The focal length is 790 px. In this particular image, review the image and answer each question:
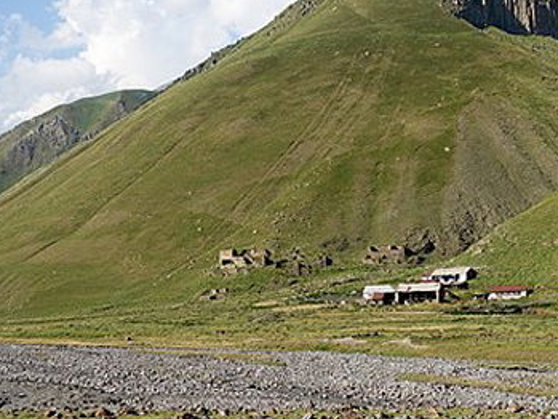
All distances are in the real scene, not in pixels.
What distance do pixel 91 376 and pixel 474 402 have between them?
112 ft

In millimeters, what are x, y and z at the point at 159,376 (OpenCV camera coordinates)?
(-9608, 13698, 66252)

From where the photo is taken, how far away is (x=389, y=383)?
5785cm

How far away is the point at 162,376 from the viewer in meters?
66.3

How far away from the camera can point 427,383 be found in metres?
57.8

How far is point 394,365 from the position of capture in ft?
232

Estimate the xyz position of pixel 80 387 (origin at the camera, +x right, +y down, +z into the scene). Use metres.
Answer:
(-14.10, 12.87, 58.91)

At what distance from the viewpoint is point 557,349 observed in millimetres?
75153

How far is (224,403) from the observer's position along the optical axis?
158 ft

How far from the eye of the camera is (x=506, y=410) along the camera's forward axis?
134 ft

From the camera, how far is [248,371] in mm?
68541

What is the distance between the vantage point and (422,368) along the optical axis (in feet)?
223

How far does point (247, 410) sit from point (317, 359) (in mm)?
36518

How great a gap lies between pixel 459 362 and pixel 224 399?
30.1 metres

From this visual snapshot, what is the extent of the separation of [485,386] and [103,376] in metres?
31.4

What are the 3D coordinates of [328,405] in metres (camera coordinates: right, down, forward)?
(2.99, 11.40, 46.22)
